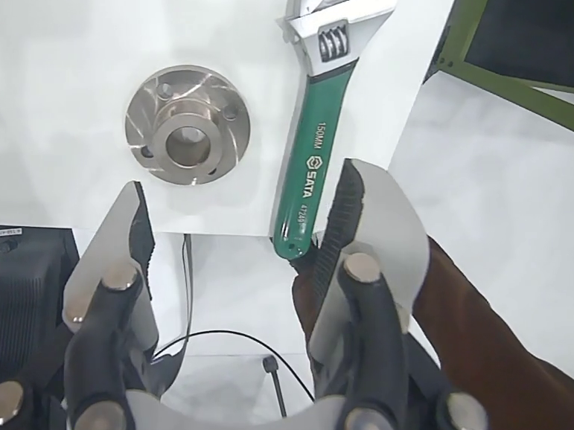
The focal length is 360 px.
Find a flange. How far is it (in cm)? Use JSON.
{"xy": [188, 121], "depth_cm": 14.4}
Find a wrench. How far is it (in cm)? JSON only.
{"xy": [327, 34], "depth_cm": 14.3}
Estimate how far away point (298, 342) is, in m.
1.275
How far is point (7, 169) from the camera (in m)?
0.169
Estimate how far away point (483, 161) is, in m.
0.959
